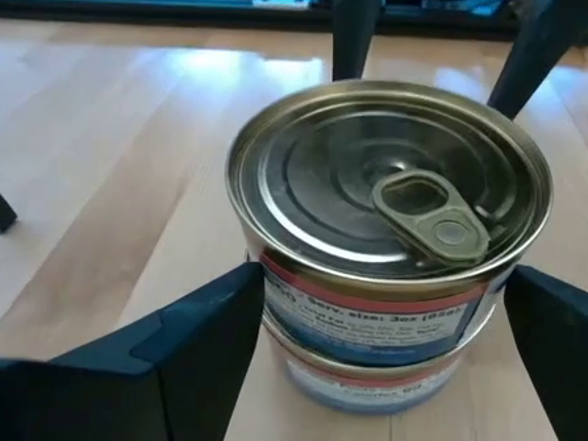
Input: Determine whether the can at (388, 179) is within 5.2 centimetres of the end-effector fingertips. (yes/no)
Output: yes
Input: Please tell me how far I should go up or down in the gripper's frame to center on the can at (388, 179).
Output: up: 2.5 centimetres
